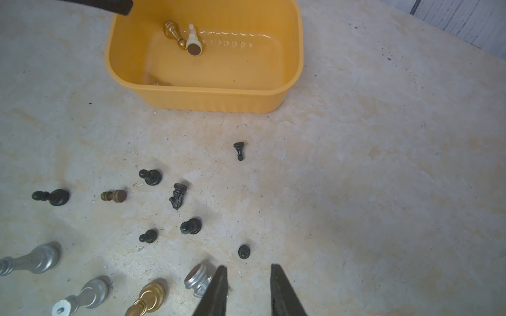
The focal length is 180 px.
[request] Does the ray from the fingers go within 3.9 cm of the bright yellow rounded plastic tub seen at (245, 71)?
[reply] No
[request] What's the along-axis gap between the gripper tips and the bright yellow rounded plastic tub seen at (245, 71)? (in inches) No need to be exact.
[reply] 10 in
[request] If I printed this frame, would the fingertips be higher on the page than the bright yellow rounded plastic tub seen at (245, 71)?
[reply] No
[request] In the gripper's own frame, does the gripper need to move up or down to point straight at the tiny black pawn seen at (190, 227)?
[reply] Down
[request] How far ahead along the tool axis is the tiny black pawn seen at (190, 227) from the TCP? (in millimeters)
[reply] 91 mm
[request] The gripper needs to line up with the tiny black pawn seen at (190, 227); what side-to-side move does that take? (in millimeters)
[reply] 70 mm left
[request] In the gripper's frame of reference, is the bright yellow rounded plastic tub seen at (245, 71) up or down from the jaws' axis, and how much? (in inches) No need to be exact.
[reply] 3 in up
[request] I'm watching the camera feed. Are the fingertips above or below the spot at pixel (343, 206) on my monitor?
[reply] Below
